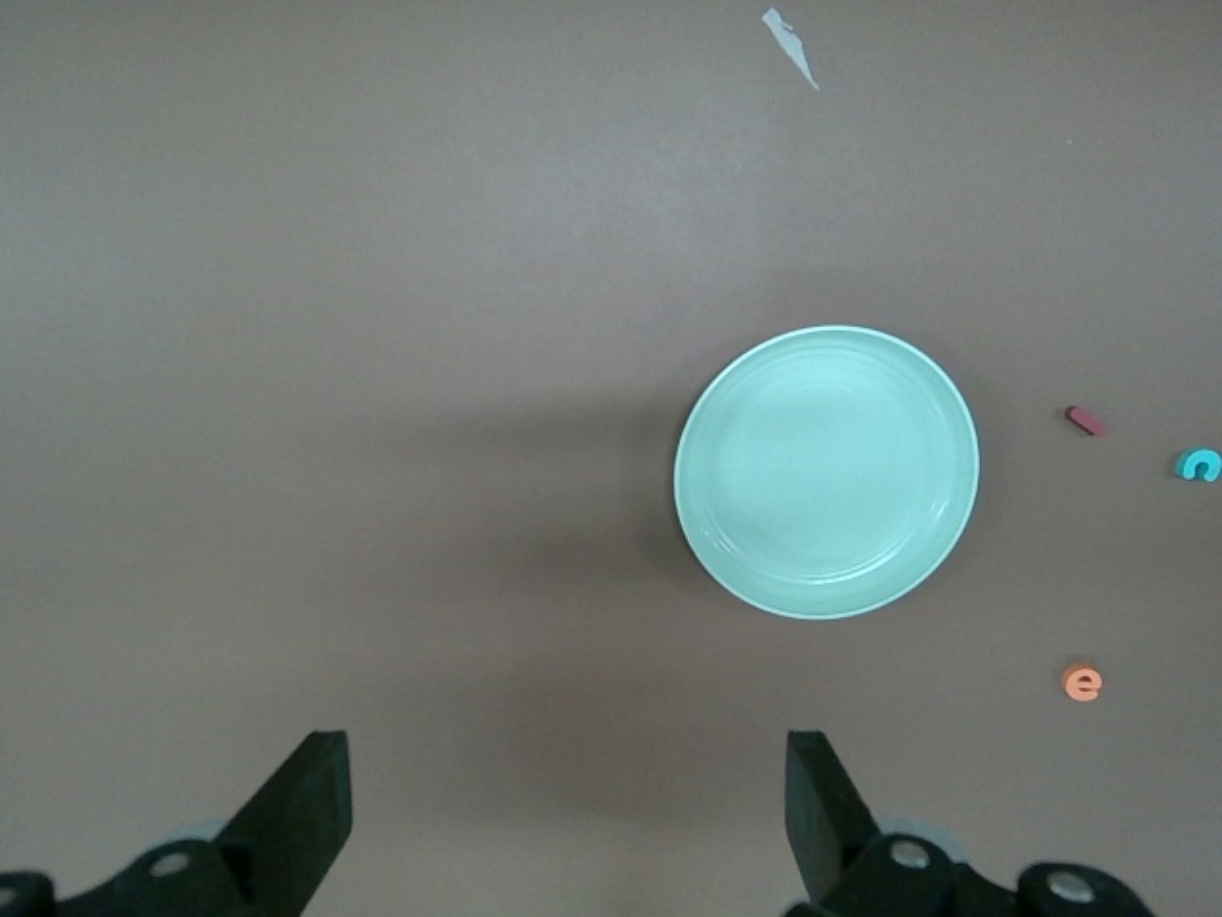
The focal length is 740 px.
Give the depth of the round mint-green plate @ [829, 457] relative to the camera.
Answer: Looks like 496 mm.
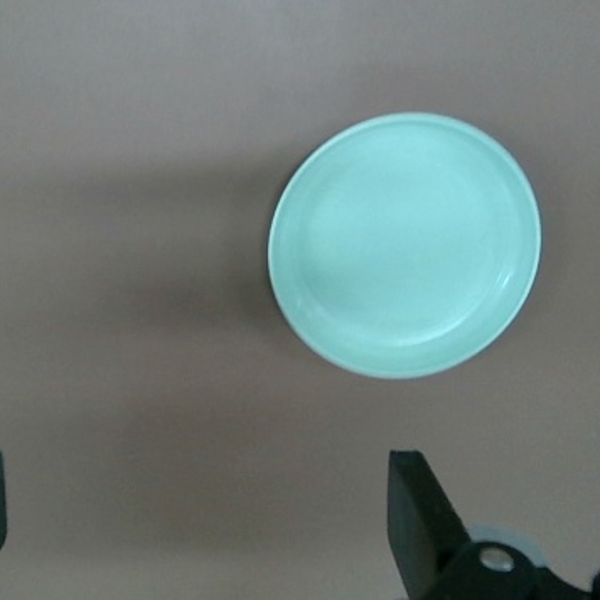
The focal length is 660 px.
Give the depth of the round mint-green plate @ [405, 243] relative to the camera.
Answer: Looks like 489 mm.
